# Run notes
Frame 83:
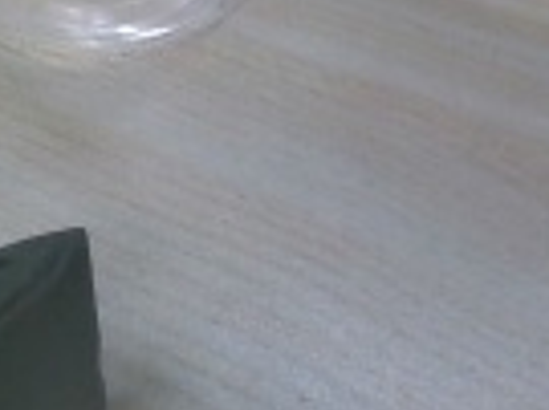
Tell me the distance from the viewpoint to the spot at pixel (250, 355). The spot at pixel (250, 355) sits about 107 mm away.
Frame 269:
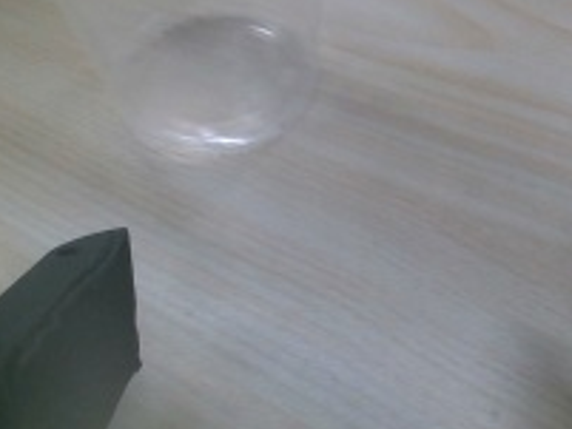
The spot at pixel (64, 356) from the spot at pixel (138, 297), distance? Somewhere around 54 mm.
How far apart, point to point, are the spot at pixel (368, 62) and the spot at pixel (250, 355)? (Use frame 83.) About 46 mm, straight-line.
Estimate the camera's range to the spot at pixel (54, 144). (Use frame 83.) It's roughly 126 mm from the lens.
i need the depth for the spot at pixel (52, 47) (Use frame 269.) Depth: 167 mm.
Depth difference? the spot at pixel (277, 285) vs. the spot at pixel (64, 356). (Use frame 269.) The spot at pixel (277, 285) is 53 mm farther back.
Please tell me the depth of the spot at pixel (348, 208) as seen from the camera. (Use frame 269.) Around 135 mm.
